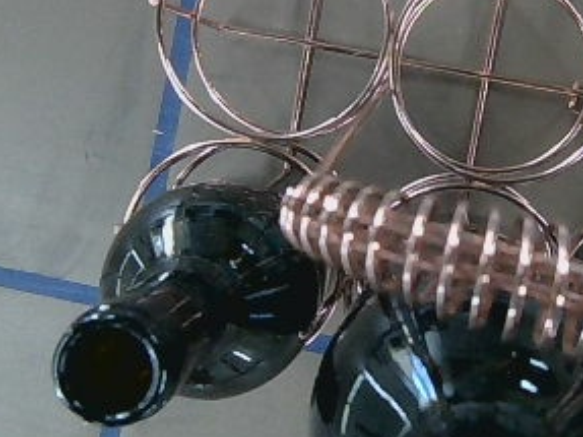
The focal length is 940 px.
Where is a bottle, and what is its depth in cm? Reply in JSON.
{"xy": [210, 305], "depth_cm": 25.5}
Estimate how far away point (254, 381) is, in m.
0.301
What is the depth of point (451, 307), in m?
0.145
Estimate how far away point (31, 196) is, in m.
0.467
